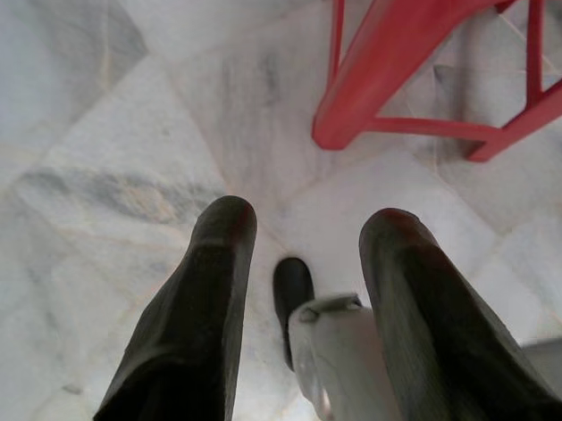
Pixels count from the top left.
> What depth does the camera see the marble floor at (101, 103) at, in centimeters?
About 66.3 cm.
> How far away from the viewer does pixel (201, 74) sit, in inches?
About 26.4 in.
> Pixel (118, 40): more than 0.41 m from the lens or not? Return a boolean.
True
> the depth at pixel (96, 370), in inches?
About 24.5 in.
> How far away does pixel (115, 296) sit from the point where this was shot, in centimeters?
About 63.1 cm.
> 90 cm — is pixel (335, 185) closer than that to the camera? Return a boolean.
True
